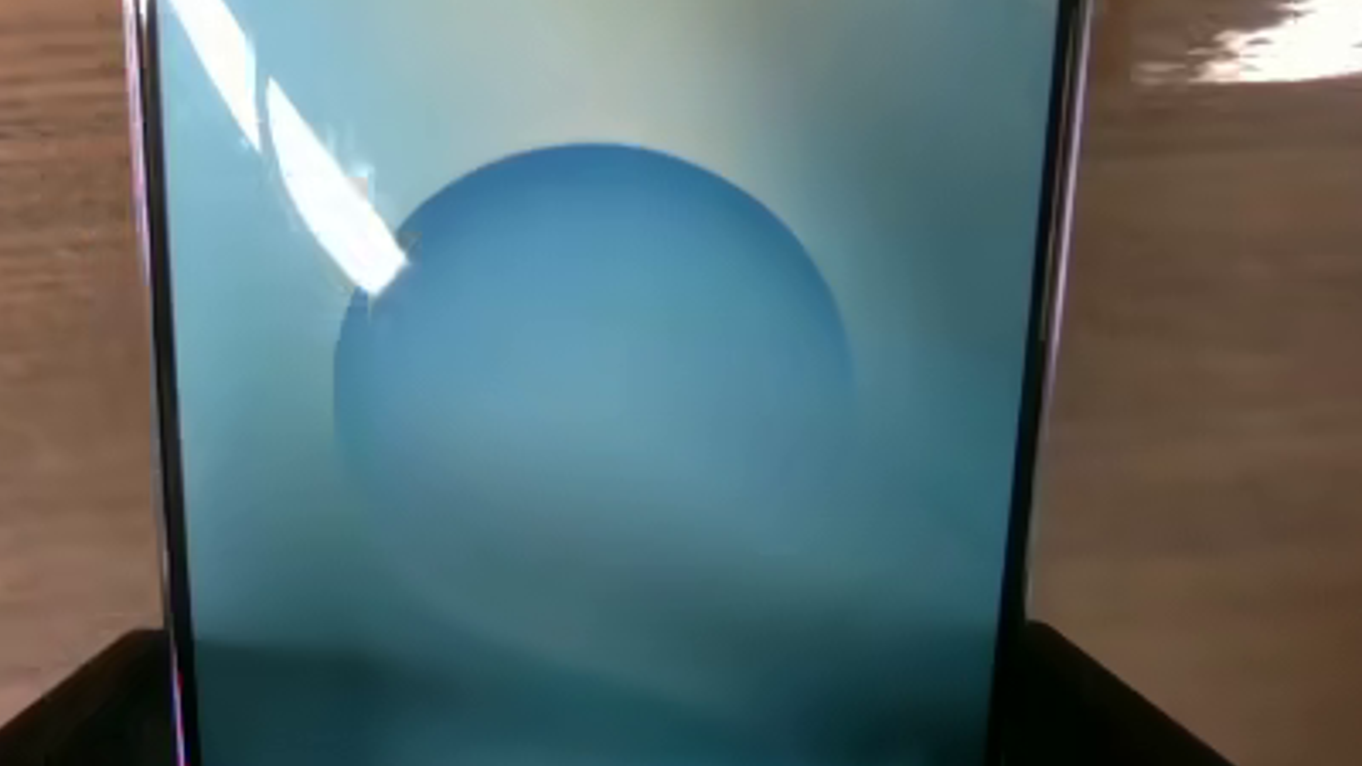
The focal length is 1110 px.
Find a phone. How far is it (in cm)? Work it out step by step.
Position in the image: (604, 45)
Endpoints: (154, 342), (1050, 342)
Span in pixels = 1050 - 154 = 896 px
Physical span: about 6.9 cm
Depth = focal length * physical span / span in pixels = 1110 * 6.9 / 896 = 8.5 cm
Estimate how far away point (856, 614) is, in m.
0.090
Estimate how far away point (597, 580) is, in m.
0.089
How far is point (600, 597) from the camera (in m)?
0.090
